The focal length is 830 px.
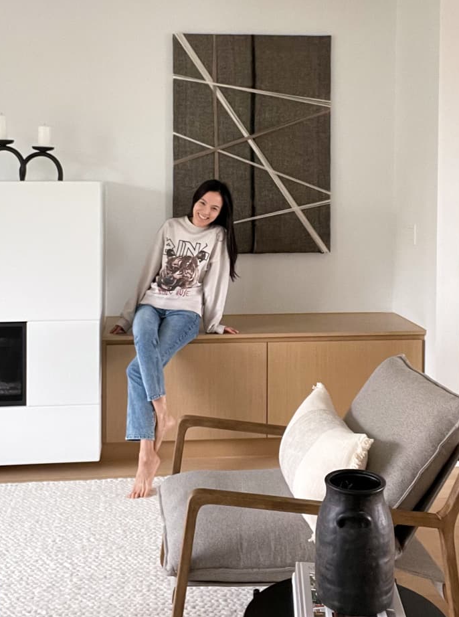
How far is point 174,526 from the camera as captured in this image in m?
2.24

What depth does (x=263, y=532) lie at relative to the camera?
218 cm

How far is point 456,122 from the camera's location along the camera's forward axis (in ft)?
12.8

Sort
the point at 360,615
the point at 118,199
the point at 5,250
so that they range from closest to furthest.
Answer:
the point at 360,615, the point at 5,250, the point at 118,199

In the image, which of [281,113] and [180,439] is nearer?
[180,439]

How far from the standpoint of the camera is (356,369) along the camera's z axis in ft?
13.4

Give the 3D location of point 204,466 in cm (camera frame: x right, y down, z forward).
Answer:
(-12, 76, 402)

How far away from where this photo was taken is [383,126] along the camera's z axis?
15.2ft

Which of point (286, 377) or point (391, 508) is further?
point (286, 377)

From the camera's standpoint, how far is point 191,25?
4457mm

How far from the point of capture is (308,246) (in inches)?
182

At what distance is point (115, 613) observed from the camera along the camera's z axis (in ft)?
8.33

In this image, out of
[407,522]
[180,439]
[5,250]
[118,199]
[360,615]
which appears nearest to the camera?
[360,615]

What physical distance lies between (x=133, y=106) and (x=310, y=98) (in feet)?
3.16

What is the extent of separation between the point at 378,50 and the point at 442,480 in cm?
307

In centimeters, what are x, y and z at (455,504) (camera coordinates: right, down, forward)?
(56, 48, 205)

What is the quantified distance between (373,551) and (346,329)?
2.61 m

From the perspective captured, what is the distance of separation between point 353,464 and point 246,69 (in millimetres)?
2917

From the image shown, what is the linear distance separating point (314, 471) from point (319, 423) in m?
0.21

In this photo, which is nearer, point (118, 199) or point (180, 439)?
point (180, 439)

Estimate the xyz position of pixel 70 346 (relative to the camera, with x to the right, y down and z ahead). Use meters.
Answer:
(-0.72, 0.18, 3.79)

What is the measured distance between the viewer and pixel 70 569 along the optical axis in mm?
2848

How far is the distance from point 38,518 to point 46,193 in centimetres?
141
